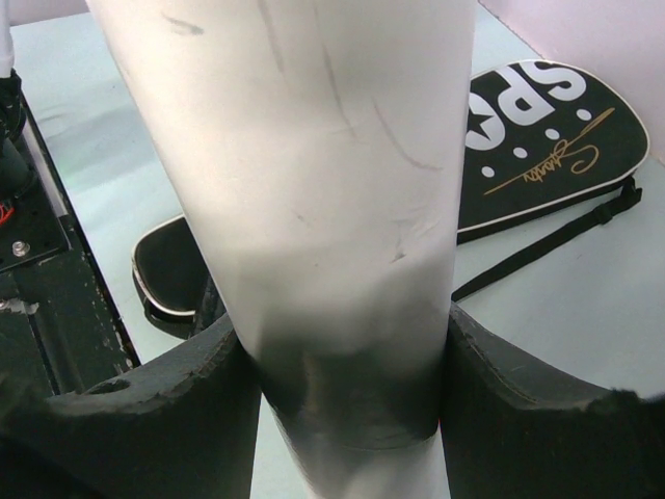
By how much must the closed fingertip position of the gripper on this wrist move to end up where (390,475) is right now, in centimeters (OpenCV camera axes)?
(1.0, 4.4, -2.8)

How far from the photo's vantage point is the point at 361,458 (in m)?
0.114

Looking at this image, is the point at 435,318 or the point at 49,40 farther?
the point at 49,40

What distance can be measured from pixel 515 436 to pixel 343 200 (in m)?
0.045

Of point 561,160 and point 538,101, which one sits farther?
point 538,101

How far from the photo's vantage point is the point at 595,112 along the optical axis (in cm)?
61.7

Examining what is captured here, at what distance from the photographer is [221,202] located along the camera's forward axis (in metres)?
0.071

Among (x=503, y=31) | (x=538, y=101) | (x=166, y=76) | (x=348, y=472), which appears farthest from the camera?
(x=503, y=31)

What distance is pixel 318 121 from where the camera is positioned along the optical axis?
0.199 ft

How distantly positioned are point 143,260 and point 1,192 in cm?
15.3

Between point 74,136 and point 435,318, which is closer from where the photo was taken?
point 435,318

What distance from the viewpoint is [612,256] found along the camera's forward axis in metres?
0.518

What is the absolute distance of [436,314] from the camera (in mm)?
95

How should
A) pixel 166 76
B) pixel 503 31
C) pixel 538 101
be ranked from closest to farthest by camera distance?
1. pixel 166 76
2. pixel 538 101
3. pixel 503 31

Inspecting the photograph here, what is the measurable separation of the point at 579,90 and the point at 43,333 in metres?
0.728

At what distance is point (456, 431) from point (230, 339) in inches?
2.29

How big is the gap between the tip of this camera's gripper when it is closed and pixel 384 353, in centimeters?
5.9

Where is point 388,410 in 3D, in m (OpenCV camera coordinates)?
(0.013, 0.037, 0.103)

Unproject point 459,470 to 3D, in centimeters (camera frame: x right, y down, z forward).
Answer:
(3.0, 5.2, 10.4)

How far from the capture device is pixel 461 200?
518 millimetres

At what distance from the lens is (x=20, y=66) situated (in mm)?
558

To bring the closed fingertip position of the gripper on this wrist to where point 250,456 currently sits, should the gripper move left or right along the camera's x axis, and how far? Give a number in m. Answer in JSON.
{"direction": "left", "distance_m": 0.027}

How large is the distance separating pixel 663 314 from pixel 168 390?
0.575 metres

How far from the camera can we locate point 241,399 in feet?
0.355

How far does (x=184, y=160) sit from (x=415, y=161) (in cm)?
3.5

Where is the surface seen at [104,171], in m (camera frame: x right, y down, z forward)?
(-0.248, -0.085, 0.495)

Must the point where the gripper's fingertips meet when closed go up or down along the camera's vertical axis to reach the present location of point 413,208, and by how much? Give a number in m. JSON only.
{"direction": "up", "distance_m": 0.025}
